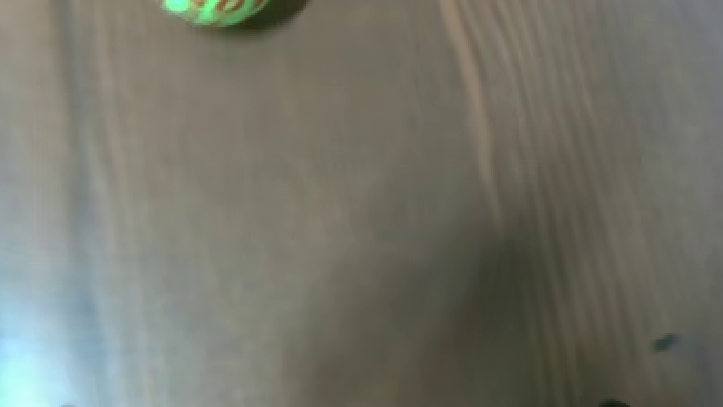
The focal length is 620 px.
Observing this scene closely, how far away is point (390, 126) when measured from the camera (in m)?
0.313

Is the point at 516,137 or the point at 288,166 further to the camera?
the point at 516,137

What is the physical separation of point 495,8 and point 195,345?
0.236 m

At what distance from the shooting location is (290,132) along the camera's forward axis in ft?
0.974

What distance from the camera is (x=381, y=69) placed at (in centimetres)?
31.9

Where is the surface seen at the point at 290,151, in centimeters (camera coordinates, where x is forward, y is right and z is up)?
(29.5, -3.5, 2.5)

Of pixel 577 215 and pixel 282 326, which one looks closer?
pixel 282 326

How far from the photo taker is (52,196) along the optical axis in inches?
10.17

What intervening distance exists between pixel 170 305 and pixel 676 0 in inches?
13.04

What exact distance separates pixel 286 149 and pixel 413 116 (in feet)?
0.223

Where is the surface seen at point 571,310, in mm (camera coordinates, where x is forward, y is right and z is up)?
(316, 101, -53)

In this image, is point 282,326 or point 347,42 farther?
point 347,42

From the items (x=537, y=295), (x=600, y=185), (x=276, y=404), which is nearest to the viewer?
(x=276, y=404)

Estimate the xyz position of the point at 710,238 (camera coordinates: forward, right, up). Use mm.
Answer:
(349, 181, -19)

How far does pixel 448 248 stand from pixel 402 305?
1.44 inches

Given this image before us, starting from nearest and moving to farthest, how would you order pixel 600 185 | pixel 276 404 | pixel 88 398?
1. pixel 88 398
2. pixel 276 404
3. pixel 600 185

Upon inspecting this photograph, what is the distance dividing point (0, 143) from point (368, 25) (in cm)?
18.7

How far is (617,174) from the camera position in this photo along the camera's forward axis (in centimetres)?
34.3

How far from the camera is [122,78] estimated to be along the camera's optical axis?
11.02 inches

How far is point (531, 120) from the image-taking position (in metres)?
0.336

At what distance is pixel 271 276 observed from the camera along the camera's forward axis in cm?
27.8

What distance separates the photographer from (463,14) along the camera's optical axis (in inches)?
13.40

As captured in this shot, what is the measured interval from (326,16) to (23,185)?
168 mm
